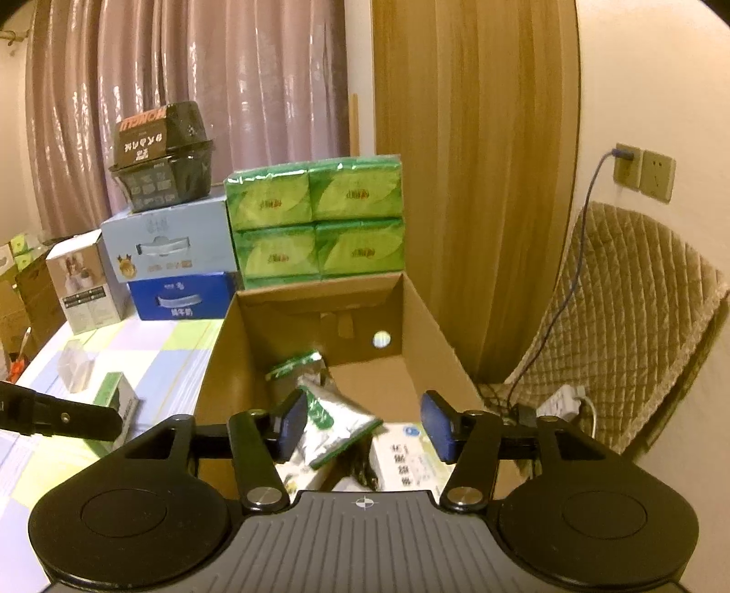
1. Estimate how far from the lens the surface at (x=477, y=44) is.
512 millimeters.
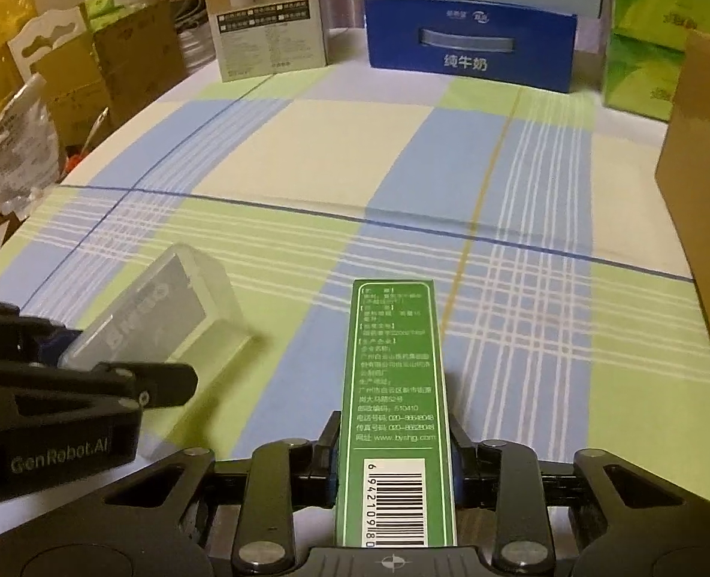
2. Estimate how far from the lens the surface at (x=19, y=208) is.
823 millimeters.
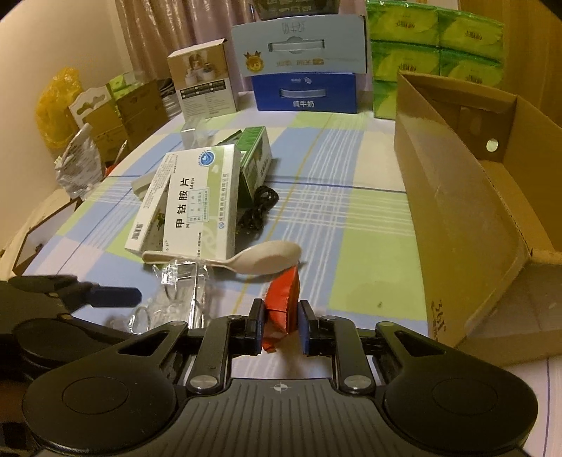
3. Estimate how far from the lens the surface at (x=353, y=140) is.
398 millimeters.
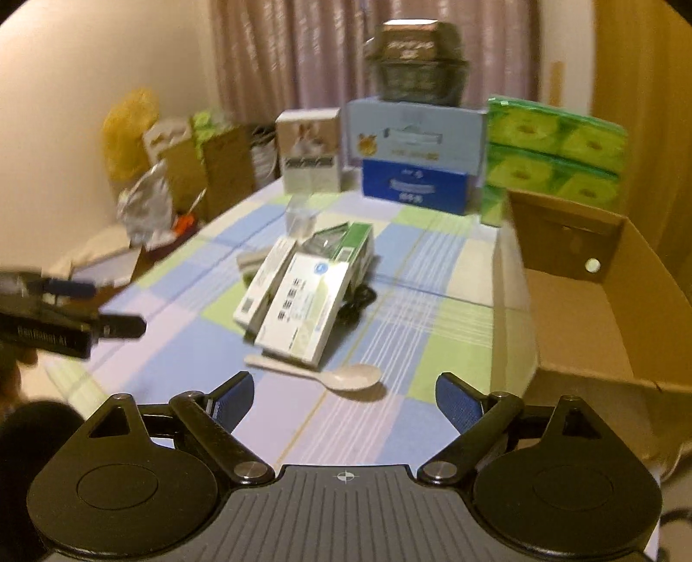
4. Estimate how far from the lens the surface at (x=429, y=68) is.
454 millimeters.
